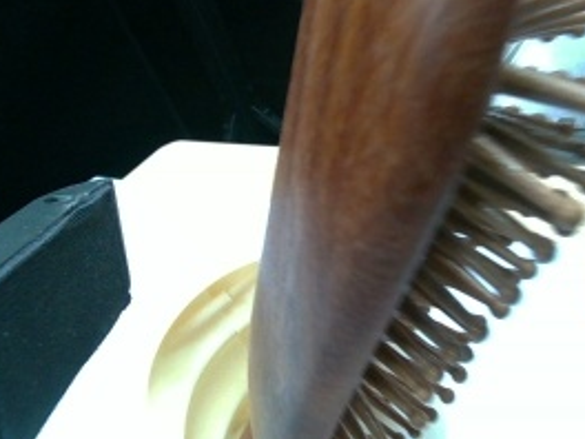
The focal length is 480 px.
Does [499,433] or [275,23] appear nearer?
[499,433]

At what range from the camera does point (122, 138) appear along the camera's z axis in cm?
127.6

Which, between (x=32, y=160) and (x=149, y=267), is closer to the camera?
(x=149, y=267)

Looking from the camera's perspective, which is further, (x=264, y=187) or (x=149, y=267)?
(x=264, y=187)

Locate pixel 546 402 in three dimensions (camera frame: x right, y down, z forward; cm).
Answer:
(11.2, 8.0, 20.5)

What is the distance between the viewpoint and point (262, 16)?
4.076ft

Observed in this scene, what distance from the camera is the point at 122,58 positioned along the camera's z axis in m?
1.214

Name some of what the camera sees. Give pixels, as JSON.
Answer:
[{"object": "wooden hairbrush", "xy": [382, 191]}]

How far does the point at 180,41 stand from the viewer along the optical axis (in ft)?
4.108

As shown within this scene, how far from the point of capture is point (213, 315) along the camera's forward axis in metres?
0.189

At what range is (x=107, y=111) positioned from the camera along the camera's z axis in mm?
1225

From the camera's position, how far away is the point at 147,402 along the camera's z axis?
0.507 ft

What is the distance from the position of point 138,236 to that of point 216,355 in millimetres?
264

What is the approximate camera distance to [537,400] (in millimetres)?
207

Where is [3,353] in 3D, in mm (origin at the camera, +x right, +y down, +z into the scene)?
(-37, 17, 65)

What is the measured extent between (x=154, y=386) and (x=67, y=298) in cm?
9.4

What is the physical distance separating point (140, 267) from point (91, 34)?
960mm
